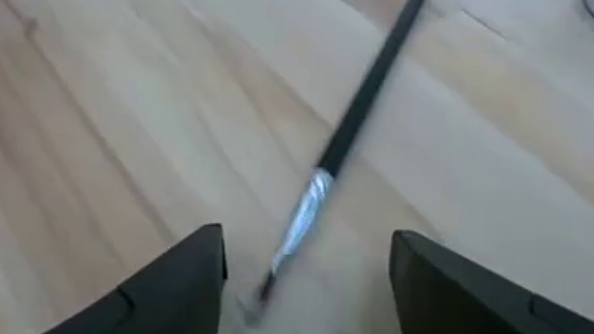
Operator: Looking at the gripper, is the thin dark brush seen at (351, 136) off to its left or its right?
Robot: right
